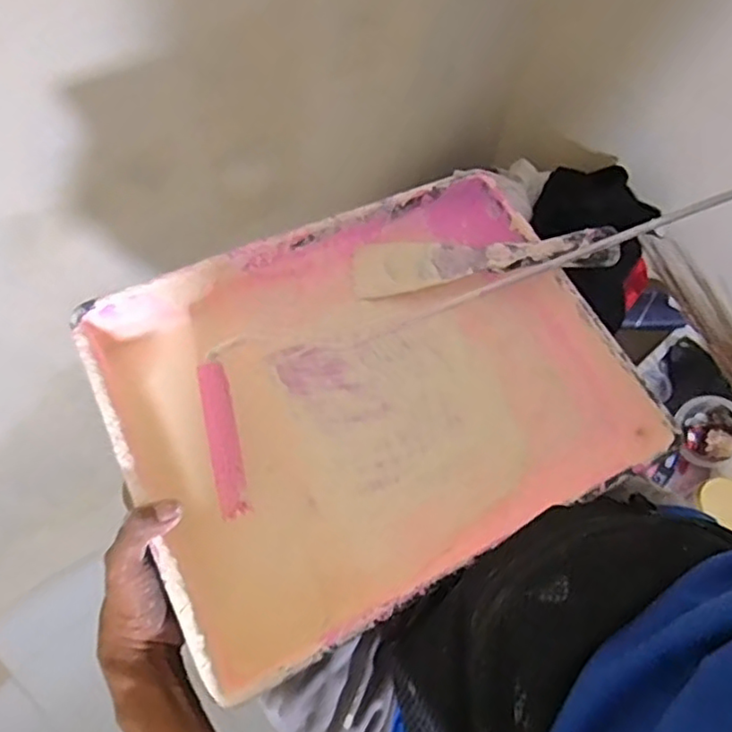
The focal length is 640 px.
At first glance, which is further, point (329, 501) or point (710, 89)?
point (710, 89)

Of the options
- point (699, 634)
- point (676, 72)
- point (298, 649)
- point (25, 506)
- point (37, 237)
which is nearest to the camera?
point (699, 634)

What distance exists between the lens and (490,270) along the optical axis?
0.506 m

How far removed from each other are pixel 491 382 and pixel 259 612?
239 millimetres

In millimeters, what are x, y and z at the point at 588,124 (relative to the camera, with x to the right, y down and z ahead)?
(414, -449, 1193)

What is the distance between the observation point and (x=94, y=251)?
36.50 inches

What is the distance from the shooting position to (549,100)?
115.5cm

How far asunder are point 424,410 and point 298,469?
0.342ft

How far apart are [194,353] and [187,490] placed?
0.109m

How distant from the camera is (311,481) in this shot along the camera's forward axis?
469 mm

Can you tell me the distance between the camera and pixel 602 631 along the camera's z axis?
0.330 meters

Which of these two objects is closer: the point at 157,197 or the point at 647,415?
the point at 647,415

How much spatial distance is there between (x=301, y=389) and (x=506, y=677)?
244 millimetres

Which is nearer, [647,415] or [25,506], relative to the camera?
[647,415]

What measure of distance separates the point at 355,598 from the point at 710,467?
920mm

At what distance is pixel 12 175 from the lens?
76.7 centimetres

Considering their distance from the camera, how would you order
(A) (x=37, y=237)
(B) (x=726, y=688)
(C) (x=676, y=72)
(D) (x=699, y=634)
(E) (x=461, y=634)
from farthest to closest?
(C) (x=676, y=72)
(A) (x=37, y=237)
(E) (x=461, y=634)
(D) (x=699, y=634)
(B) (x=726, y=688)

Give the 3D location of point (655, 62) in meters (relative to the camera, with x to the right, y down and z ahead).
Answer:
(0.477, -0.500, 1.055)

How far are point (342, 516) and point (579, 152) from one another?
1053mm

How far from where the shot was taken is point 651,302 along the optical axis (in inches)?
50.18

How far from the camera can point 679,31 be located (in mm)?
981

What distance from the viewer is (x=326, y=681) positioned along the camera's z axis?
42.7 centimetres

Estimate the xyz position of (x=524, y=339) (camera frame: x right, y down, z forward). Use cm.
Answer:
(12.8, -2.1, 51.7)
